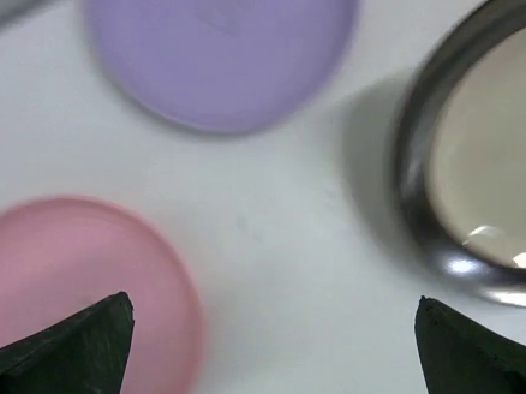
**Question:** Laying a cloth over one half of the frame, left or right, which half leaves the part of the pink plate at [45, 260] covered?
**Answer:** Left.

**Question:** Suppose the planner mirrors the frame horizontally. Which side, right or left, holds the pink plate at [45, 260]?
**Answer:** Right.

